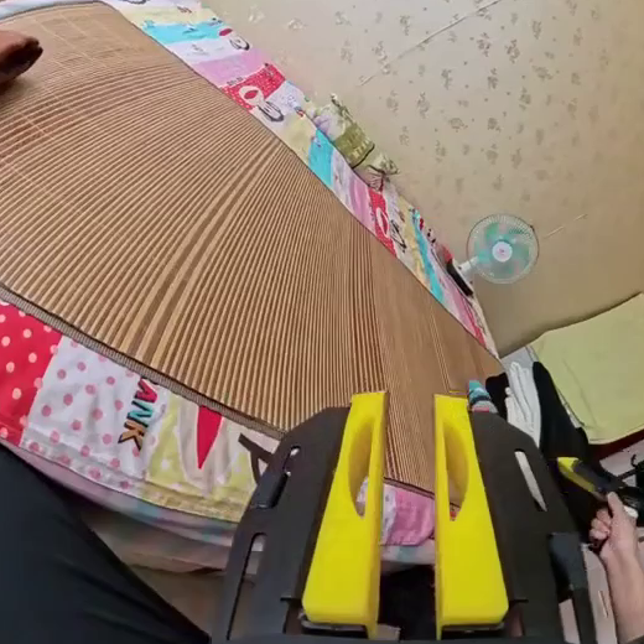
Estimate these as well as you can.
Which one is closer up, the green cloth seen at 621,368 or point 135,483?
Point 135,483, it seems.
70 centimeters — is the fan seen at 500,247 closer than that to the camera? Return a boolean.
false
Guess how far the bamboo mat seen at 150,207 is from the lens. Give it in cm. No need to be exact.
The bamboo mat seen at 150,207 sits about 50 centimeters away.
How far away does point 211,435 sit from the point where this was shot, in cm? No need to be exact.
Approximately 37 centimeters.
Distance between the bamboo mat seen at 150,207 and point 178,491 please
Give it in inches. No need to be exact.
~15 inches
